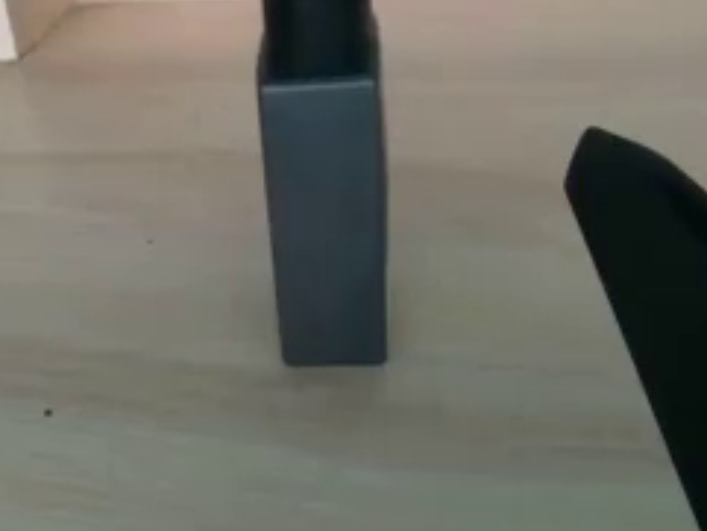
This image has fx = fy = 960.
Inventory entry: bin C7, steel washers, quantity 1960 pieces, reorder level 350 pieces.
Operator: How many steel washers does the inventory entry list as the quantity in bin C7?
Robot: The entry lists 1960 pieces of steel washers in bin C7.
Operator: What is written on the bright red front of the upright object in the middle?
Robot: The front of the upright object is dark grey-blue, not bright red, and no writing can be seen on it.
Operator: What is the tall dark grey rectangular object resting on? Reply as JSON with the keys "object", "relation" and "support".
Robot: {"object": "tall dark grey rectangular object", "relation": "on", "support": "pale streaked surface"}
Operator: Would point (550, 54) be more than 0.27 m from the camera in this shot? Answer yes or no.
Robot: yes
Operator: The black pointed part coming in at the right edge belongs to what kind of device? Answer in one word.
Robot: Gripper
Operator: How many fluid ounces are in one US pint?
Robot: 16 US fluid ounces
